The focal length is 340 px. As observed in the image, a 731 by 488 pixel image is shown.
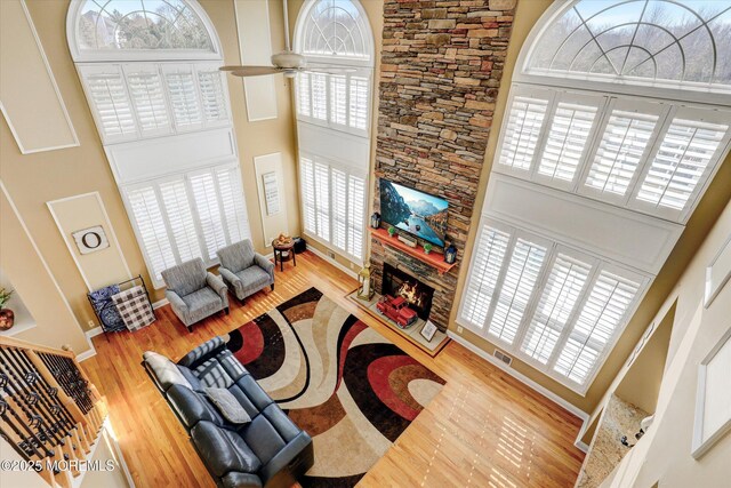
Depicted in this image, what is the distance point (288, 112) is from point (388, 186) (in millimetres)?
2933

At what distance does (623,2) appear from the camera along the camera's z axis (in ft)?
10.9

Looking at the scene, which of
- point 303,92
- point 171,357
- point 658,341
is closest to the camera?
point 658,341

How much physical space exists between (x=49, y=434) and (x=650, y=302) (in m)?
5.97

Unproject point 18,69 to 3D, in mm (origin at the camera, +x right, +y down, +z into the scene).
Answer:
(-4258, -2147, 4176)

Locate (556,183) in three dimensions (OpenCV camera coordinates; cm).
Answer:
(233, -74, 413)

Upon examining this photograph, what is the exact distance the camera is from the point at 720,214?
319cm

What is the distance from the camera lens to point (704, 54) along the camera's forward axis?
3.06m

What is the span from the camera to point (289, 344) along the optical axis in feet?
19.3

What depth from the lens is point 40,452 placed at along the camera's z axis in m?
2.44

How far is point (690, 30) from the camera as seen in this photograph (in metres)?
3.08

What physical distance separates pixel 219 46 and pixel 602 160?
5.97 meters

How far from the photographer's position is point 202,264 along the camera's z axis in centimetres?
648

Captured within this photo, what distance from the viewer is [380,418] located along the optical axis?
477cm

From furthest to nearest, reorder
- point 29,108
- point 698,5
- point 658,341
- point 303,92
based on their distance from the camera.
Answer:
1. point 303,92
2. point 29,108
3. point 658,341
4. point 698,5

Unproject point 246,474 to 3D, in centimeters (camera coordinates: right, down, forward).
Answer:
(-114, 221, 326)

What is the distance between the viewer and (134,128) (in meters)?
5.28

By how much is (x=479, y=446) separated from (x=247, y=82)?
699 centimetres

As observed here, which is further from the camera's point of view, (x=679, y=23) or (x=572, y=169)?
(x=572, y=169)

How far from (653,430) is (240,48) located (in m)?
7.26

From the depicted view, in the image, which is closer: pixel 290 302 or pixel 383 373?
pixel 383 373

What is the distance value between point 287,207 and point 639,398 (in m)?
6.95

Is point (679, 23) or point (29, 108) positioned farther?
point (29, 108)
